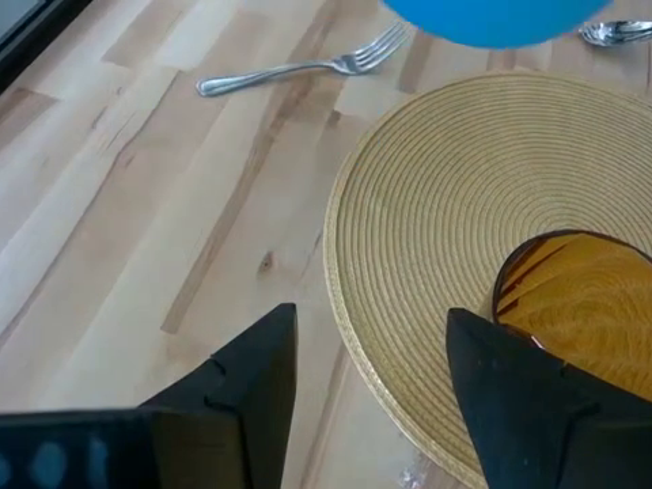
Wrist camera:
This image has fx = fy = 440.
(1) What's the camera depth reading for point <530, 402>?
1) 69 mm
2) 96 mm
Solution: 1)
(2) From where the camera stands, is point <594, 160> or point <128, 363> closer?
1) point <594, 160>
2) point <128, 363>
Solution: 2)
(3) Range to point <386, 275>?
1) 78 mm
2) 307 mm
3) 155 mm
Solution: 2)
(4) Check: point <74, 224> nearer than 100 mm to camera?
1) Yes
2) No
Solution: 2)
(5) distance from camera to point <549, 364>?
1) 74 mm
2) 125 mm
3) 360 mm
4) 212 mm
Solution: 1)
